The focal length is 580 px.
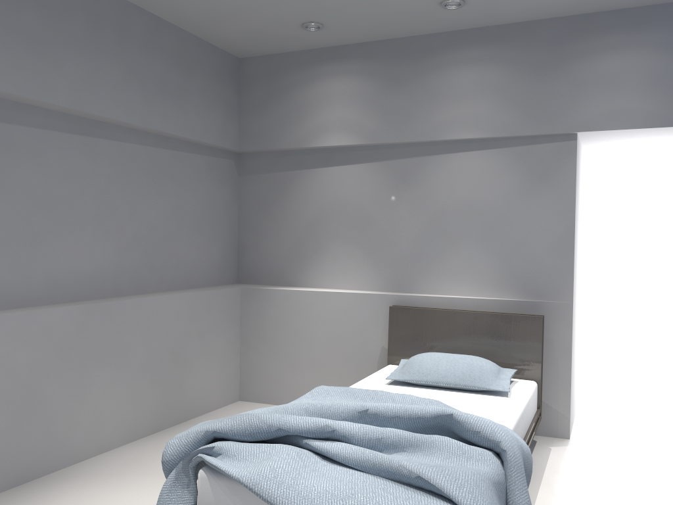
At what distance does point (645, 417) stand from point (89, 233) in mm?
4091

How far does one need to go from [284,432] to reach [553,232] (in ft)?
7.91

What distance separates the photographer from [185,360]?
407cm

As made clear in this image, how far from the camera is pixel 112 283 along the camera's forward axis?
3.70m

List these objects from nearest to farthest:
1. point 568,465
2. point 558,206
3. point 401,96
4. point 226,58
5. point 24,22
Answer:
point 24,22
point 568,465
point 558,206
point 401,96
point 226,58

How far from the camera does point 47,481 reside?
307 cm

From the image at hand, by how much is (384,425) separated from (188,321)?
203 centimetres

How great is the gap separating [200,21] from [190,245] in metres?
1.58

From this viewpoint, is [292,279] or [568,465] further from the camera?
[292,279]

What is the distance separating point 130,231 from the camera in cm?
383

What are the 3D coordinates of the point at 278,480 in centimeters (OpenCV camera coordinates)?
(-20, 78, 198)

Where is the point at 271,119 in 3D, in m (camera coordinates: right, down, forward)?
(-0.52, -1.06, 4.64)

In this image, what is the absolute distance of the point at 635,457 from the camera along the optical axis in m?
3.53

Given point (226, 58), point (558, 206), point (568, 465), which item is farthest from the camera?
point (226, 58)

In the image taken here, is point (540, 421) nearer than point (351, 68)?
Yes

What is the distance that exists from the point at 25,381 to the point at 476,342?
2.67 metres

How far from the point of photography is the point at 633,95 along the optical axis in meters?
3.61

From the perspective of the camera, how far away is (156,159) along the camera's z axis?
403cm

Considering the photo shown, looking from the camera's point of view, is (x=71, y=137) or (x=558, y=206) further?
(x=558, y=206)

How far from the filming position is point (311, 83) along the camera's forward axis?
14.7ft

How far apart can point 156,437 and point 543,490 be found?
2.35 metres

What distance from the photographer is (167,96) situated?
396 cm

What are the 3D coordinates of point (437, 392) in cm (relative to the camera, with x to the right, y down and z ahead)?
(58, 80, 333)
